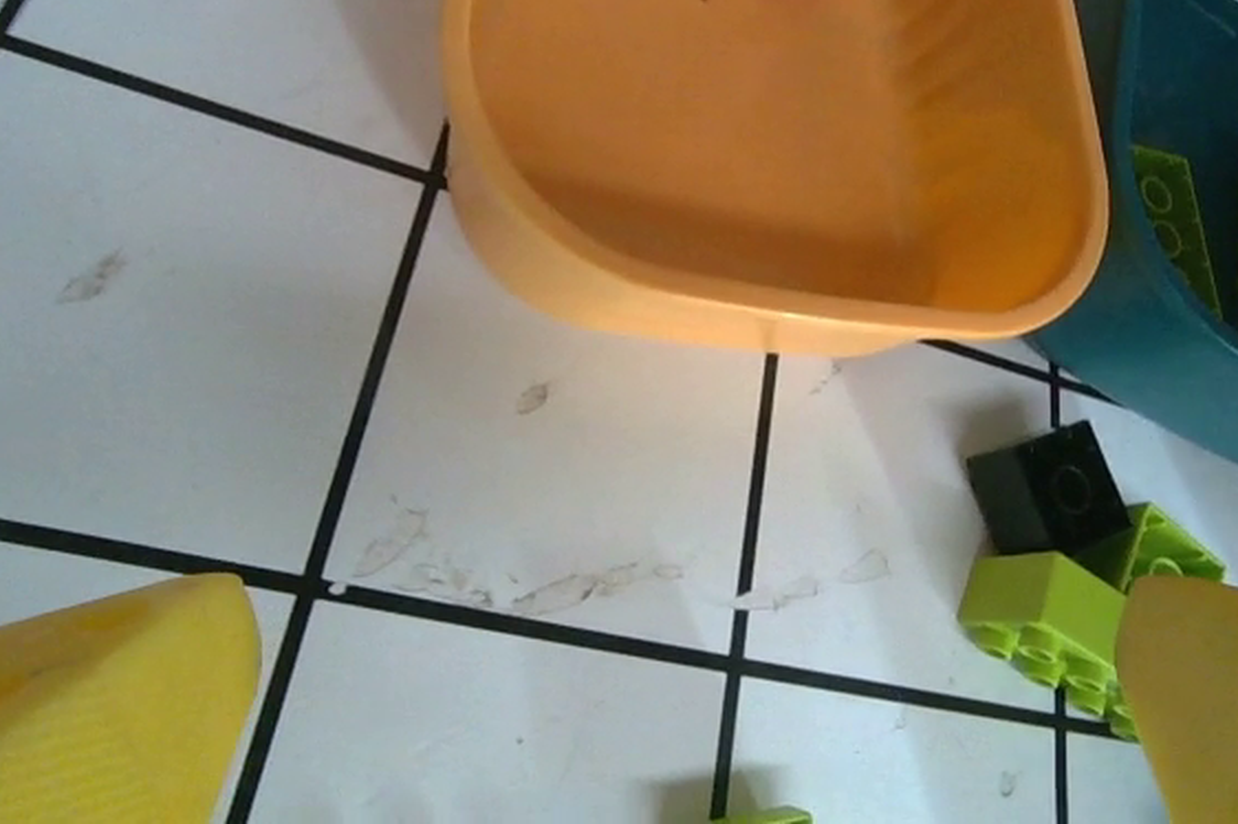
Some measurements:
> check: width of the black brick at (1047, 485) < 7.4 cm?
Yes.
> The loose lime brick at (1045, 615) is how far from the dark teal tub at (1206, 31), in cm? No need to be exact.
The real-world distance between the dark teal tub at (1206, 31) and the loose lime brick at (1045, 615) is approximately 28 cm.
> Is it the dark teal tub at (1206, 31) or the loose lime brick at (1045, 615) that's closer to the camera?
Of the dark teal tub at (1206, 31) and the loose lime brick at (1045, 615), the one in front from the camera's view is the loose lime brick.
